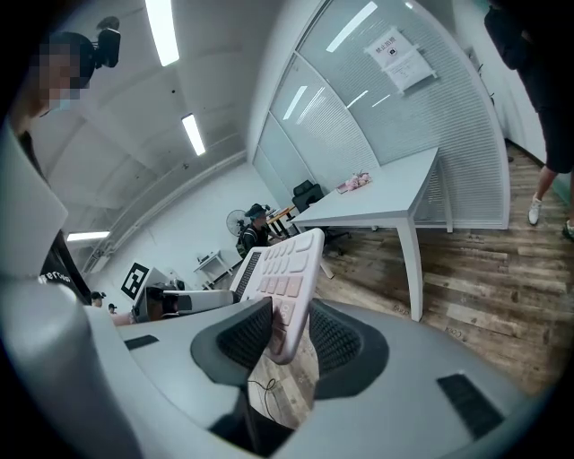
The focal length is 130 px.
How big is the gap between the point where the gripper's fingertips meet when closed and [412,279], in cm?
66.9

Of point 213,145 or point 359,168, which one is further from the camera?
point 213,145

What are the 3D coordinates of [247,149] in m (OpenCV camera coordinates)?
(-1.239, -2.407, 3.459)

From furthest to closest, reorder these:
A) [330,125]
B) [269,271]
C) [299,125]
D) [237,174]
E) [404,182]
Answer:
1. [237,174]
2. [299,125]
3. [330,125]
4. [404,182]
5. [269,271]

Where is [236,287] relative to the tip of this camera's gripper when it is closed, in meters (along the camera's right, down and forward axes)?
(-0.074, 0.030, 0.083)

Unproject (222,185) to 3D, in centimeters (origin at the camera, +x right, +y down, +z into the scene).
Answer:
(-206.9, -146.5, 380.7)

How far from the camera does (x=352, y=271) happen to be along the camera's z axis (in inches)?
52.14

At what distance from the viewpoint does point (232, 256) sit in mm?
3972

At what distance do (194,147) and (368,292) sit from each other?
3.60 metres

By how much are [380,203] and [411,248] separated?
21.0 cm

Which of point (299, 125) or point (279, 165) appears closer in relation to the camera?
point (299, 125)

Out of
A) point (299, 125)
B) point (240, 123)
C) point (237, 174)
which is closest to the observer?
point (299, 125)

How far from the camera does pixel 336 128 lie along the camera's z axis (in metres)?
1.28

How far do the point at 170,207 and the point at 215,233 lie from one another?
1.66m

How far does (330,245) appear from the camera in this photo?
205.3cm

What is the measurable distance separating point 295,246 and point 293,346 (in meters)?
0.08

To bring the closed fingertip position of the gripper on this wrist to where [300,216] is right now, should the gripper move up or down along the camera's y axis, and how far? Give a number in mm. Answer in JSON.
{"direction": "up", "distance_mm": 199}

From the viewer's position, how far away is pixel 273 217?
252.2cm

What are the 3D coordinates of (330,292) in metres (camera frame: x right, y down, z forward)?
(0.398, 0.593, 1.247)

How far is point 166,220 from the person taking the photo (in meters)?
3.28

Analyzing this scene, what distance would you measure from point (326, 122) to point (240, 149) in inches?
125.85

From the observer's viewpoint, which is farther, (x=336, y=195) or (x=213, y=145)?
(x=213, y=145)

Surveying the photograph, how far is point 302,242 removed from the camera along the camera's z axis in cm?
12.2

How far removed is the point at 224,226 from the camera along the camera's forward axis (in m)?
3.87

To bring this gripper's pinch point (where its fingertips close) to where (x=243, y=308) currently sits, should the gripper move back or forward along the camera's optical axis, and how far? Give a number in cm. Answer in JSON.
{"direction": "back", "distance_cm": 2.4}

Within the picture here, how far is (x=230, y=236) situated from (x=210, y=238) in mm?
607

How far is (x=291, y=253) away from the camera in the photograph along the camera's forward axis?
12.7 centimetres
